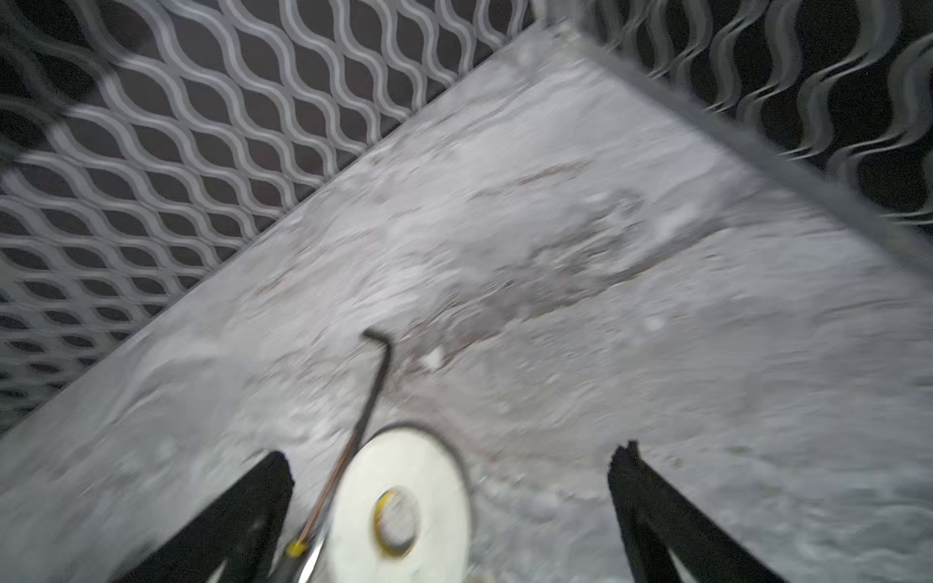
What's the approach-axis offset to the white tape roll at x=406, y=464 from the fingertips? ~10.8 centimeters
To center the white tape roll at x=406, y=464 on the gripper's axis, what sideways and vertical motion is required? left: 3.2 centimeters, down: 14.7 centimeters
